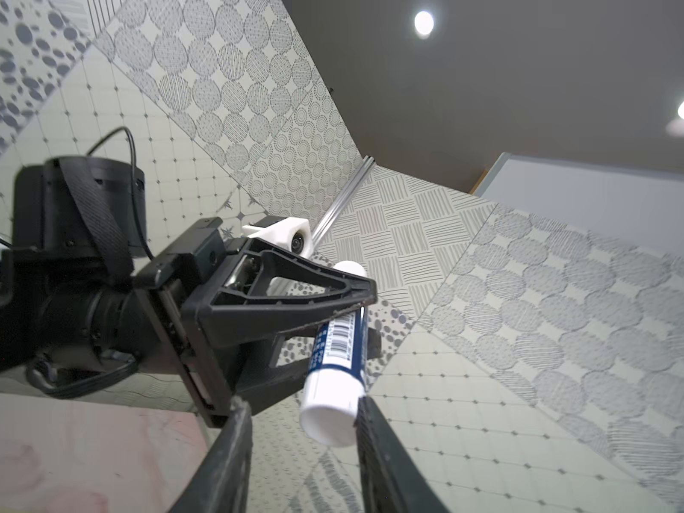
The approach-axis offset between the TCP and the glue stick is 1.2 cm.
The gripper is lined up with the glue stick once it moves 1.2 cm right and 0.1 cm up.
